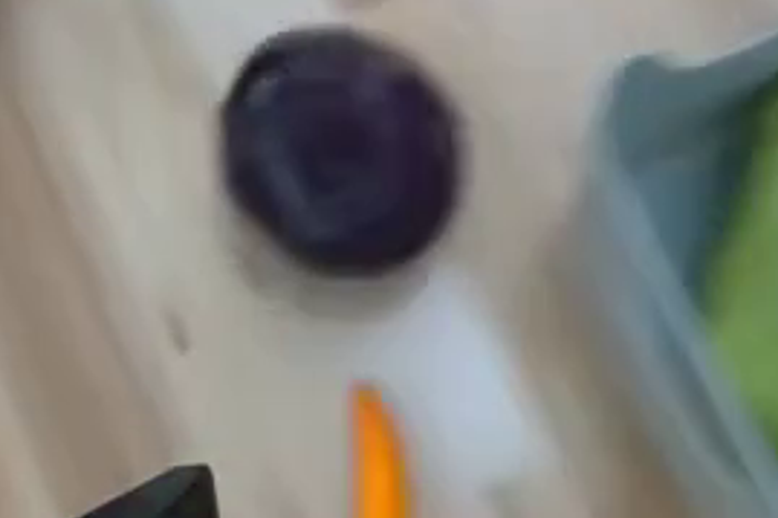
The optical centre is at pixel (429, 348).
Operator: The camera defines the axes x right, y down, z forward. What's the position of the purple round relative to it in mm?
Robot: [-24, -51, 228]
Operator: Relative to the camera, what is the 3D location of the orange pepper? Give three values in mm along the axes x right, y down, z forward.
Robot: [-18, 40, 254]
